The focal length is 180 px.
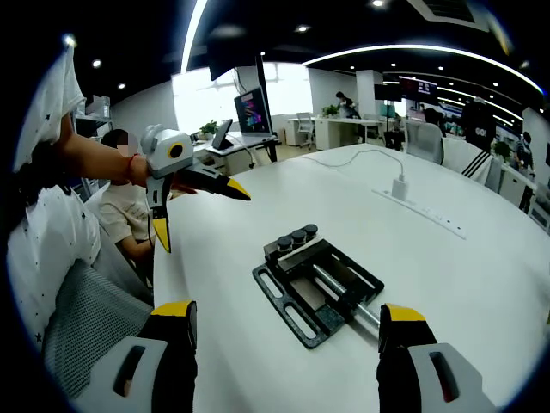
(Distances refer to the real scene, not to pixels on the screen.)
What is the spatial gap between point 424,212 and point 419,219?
40 mm

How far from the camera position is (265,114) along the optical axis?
0.684 metres

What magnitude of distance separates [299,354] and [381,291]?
0.446ft

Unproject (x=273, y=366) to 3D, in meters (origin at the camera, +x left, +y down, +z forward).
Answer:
(0.010, 0.162, 0.153)

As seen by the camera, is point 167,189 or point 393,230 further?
point 393,230

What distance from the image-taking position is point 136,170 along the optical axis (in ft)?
0.805

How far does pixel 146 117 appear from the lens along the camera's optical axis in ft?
8.792

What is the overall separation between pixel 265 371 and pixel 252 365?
17 mm

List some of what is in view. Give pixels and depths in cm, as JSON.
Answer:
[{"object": "monitor", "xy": [251, 111], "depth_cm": 76.0}]

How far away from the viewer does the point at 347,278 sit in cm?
21.8

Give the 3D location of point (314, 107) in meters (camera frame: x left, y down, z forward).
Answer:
(-0.851, -3.011, 4.244)

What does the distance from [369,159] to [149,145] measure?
2.552 feet

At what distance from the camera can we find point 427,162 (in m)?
0.669

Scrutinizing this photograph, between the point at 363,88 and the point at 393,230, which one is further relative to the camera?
the point at 363,88

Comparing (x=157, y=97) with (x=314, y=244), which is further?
(x=157, y=97)

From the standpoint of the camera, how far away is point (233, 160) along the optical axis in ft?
8.891

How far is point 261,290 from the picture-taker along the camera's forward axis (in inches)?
9.68

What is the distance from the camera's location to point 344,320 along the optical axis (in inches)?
6.79
